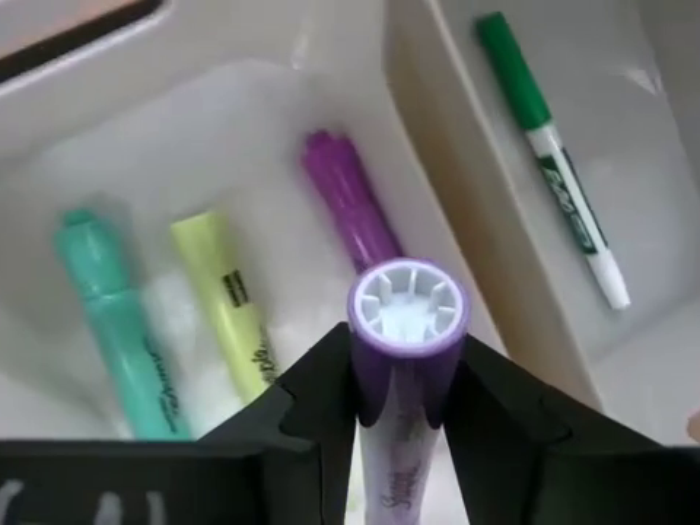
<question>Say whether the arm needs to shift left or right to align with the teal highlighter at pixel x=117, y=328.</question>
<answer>left</answer>
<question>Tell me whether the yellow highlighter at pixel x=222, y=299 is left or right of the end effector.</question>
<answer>left</answer>
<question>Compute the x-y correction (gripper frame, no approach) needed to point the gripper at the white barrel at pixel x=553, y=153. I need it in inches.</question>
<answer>right 2.6 / up 1.3</answer>
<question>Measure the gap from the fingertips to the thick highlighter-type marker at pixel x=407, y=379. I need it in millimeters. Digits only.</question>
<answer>36</answer>
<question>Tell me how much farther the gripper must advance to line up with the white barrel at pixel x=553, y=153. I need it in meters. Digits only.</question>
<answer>0.095</answer>
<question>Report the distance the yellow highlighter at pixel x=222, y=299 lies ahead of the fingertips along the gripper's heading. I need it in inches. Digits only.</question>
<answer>1.8</answer>
